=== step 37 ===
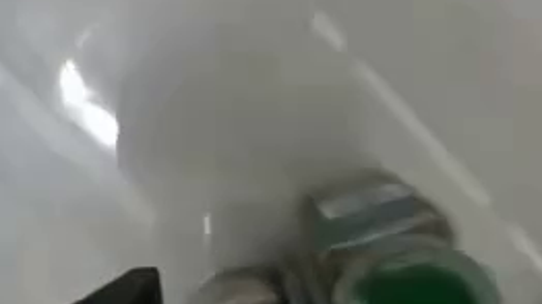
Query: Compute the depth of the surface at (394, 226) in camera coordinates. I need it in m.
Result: The depth is 0.258 m.
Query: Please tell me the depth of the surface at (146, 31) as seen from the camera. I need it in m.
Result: It's about 0.268 m away.
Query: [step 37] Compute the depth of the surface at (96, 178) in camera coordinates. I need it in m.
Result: The camera is 0.276 m from the surface at (96, 178).
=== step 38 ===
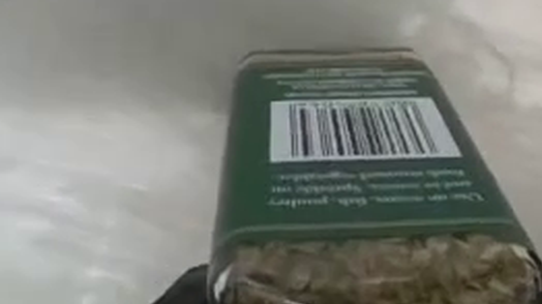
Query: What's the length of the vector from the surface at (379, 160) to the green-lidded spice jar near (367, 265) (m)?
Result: Somewhere around 0.026 m.
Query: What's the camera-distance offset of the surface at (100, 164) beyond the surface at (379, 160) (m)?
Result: Approximately 0.069 m.
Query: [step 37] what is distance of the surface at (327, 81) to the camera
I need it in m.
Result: That's 0.276 m.
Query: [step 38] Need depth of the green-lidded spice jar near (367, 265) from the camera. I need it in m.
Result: About 0.083 m.
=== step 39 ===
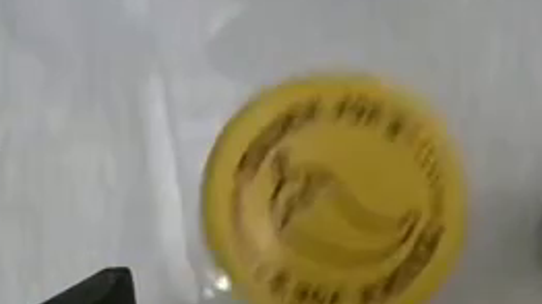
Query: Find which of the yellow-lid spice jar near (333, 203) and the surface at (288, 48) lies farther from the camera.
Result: The surface at (288, 48), by depth.
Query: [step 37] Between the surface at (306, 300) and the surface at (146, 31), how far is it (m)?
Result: approx 0.122 m
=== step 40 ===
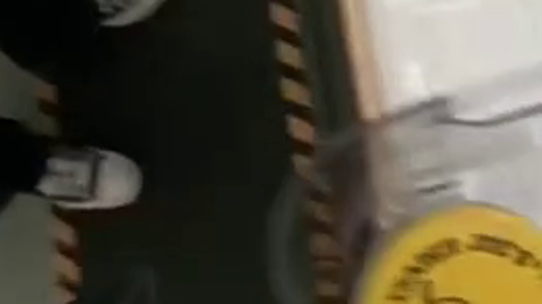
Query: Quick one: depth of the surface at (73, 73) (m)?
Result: It's about 1.226 m away.
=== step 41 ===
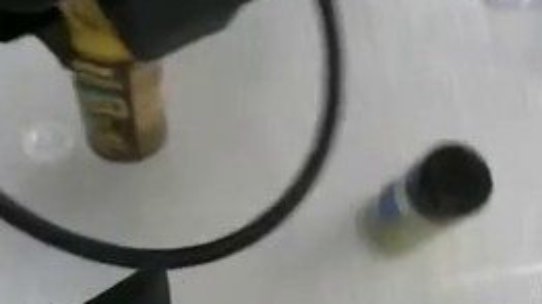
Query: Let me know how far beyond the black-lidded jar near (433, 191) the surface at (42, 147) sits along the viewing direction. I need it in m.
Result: Close to 0.067 m.
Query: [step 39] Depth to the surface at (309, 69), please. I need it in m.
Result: About 0.238 m from the camera.
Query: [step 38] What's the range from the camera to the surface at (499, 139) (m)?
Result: Close to 0.179 m.
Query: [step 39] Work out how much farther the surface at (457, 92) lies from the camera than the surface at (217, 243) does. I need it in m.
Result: About 0.113 m further away.
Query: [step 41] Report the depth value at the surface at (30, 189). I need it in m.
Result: The surface at (30, 189) sits about 0.425 m away.
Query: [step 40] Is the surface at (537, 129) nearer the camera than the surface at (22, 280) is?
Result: Yes.
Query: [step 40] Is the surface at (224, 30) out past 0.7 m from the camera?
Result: Yes.
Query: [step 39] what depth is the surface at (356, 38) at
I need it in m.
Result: I'd estimate 0.238 m.
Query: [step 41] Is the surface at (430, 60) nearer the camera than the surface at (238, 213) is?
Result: No.
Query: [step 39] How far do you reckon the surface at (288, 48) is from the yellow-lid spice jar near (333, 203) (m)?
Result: Roughly 0.132 m.
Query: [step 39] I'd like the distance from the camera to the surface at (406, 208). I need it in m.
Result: I'd say 0.116 m.
